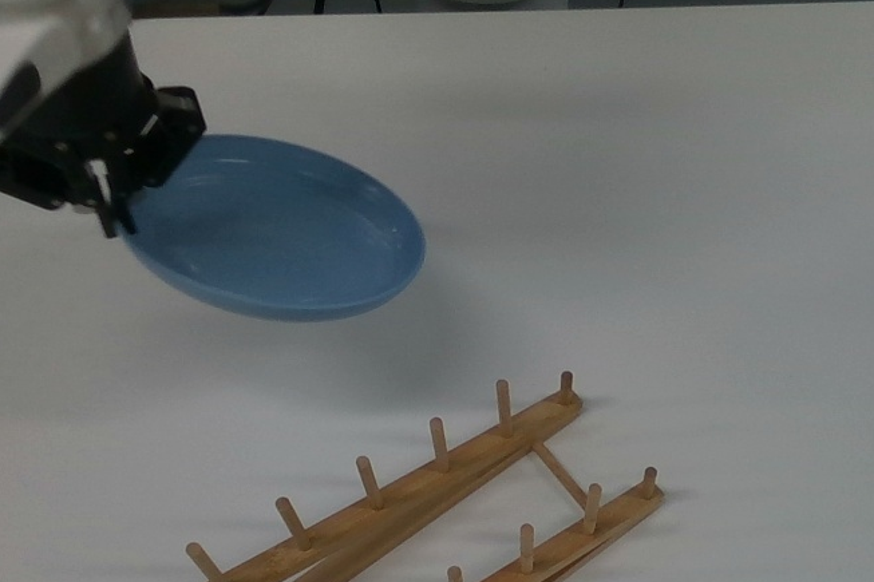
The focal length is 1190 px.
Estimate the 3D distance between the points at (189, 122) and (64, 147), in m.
0.067
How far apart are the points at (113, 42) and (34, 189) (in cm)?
12.5
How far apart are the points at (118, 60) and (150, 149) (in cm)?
11.5
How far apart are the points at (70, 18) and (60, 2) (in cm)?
0.9
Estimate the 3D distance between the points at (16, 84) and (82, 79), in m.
0.053
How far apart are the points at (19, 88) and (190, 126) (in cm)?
14.1
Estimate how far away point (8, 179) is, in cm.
64.9
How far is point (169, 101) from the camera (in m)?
0.658
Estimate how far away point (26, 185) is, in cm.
65.7
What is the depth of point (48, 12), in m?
0.522
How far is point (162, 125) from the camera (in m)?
0.667
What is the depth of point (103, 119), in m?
0.603
